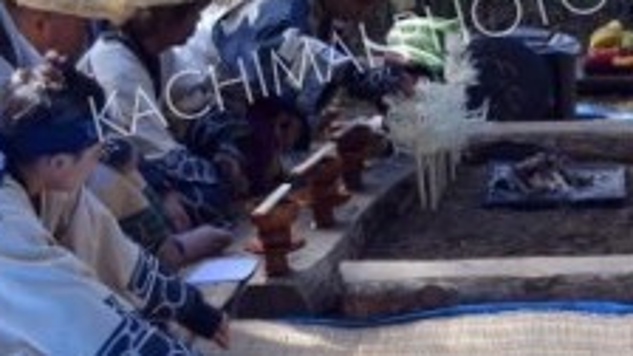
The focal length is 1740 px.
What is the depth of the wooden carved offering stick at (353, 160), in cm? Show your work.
Endpoints: (367, 123), (347, 190)
Real span ≈ 21.9 cm
Apparent span = sqrt((367 - 347)^2 + (190 - 123)^2) = 70 px
Depth = focal length * real span / apparent span = 1740 * 21.9 / 70 = 544.4 cm
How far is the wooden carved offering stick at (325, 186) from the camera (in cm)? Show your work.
Endpoints: (318, 151), (335, 225)
Real span ≈ 21.8 cm
Apparent span = sqrt((335 - 318)^2 + (225 - 151)^2) = 76 px
Depth = focal length * real span / apparent span = 1740 * 21.8 / 76 = 499.1 cm
